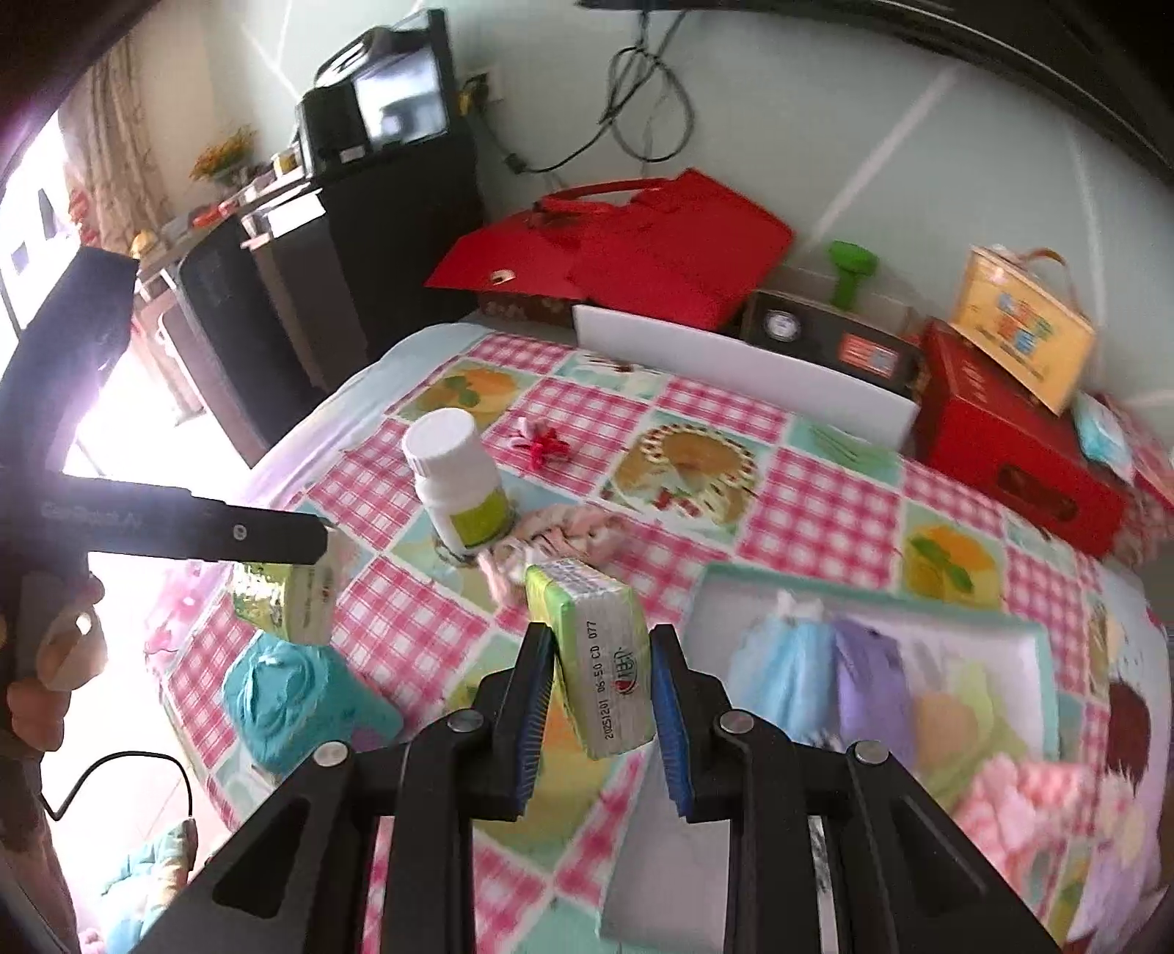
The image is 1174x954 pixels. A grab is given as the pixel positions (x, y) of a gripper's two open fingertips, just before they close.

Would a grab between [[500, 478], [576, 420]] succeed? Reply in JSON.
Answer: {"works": false, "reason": "blocked"}

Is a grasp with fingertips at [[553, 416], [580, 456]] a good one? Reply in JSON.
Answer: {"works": false, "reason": "slips"}

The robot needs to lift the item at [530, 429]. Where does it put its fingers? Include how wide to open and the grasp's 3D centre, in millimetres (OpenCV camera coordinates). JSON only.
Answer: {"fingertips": [[512, 425], [572, 474]], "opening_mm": 90, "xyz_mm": [-47, -60, 386]}

